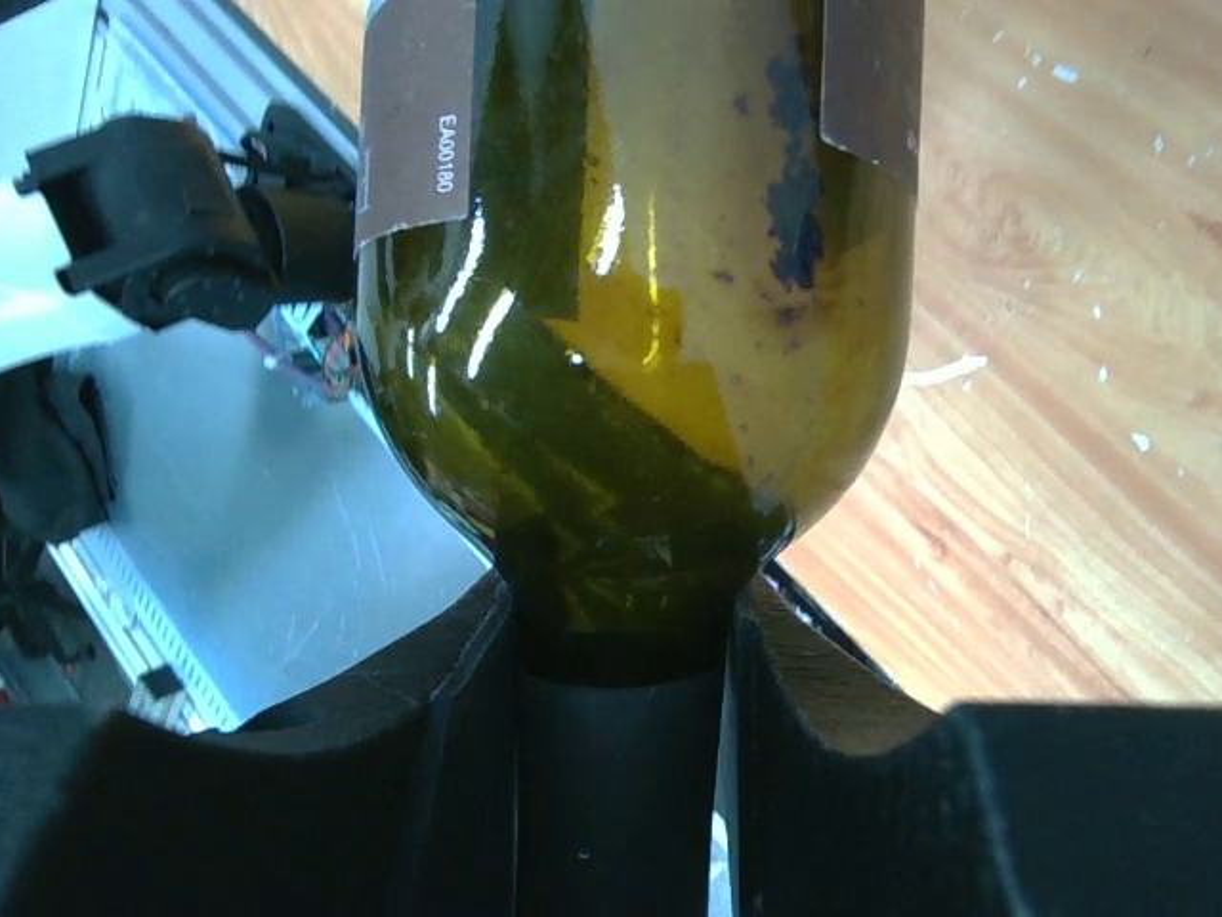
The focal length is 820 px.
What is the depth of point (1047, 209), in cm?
28.1
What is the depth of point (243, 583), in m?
0.62
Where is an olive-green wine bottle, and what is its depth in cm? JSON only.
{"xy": [634, 333], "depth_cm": 8.4}
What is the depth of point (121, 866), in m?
0.04
